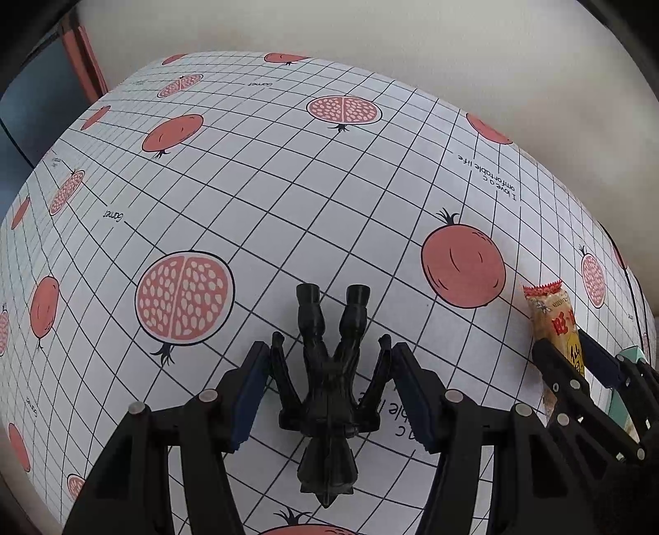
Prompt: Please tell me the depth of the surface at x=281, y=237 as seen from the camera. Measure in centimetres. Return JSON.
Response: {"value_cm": 15.0}

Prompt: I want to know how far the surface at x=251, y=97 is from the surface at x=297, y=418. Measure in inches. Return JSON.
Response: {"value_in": 11.5}

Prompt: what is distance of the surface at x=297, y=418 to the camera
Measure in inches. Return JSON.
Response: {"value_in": 3.8}

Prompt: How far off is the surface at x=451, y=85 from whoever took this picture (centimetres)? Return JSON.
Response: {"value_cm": 25.3}

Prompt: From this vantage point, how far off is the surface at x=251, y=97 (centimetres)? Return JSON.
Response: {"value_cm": 21.0}

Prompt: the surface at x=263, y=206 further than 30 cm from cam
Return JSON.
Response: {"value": false}

